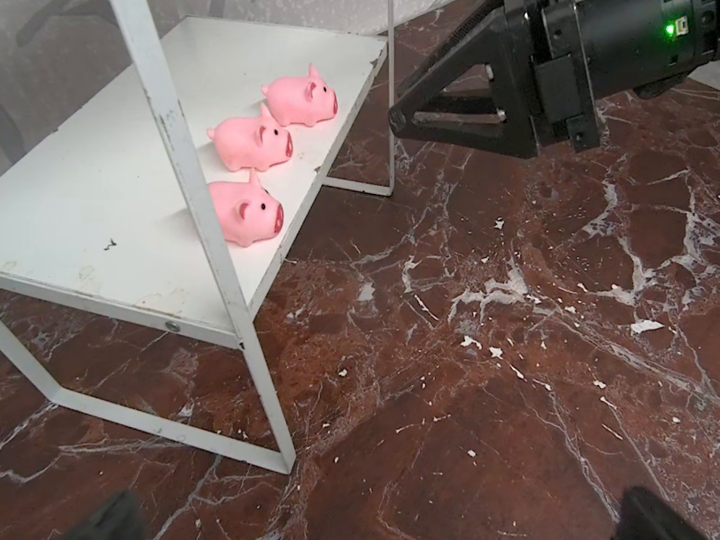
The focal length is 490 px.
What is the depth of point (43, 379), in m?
0.372
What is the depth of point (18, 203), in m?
0.292
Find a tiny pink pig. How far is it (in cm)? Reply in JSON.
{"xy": [249, 139], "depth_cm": 29.3}
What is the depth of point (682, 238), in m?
0.482
